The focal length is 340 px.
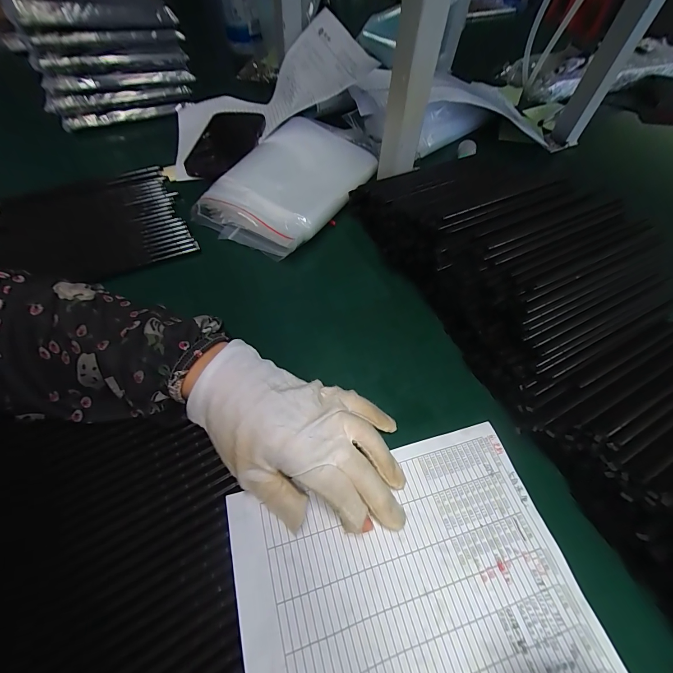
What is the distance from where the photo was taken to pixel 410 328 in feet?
1.072

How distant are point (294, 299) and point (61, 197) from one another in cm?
31.0

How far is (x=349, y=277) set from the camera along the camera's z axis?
13.98 inches

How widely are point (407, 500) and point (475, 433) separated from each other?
0.257ft

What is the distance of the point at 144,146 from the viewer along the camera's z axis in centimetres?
53.5

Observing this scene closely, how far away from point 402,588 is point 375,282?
260 mm

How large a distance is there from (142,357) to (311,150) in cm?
33.3

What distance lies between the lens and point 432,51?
30.9cm

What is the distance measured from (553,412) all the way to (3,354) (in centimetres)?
37.6

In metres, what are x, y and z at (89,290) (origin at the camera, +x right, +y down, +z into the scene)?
(-0.178, -0.033, 0.243)

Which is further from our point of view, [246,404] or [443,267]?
[443,267]

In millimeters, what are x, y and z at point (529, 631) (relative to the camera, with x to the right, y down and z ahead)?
(116, 178, 202)

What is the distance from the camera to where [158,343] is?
21.3 cm

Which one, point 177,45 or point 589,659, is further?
point 177,45

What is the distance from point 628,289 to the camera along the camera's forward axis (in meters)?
0.285

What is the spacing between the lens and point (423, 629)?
0.200 m

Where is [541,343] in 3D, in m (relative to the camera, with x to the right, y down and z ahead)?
(0.157, 0.005, 0.257)

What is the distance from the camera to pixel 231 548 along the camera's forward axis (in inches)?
8.23

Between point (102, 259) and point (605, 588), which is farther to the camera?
point (102, 259)

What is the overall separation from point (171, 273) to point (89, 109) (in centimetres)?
34.9

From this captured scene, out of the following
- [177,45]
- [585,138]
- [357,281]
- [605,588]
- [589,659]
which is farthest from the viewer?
[585,138]

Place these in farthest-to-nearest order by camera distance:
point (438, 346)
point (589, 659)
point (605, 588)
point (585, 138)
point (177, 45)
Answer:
1. point (585, 138)
2. point (177, 45)
3. point (438, 346)
4. point (605, 588)
5. point (589, 659)

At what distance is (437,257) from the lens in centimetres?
28.9
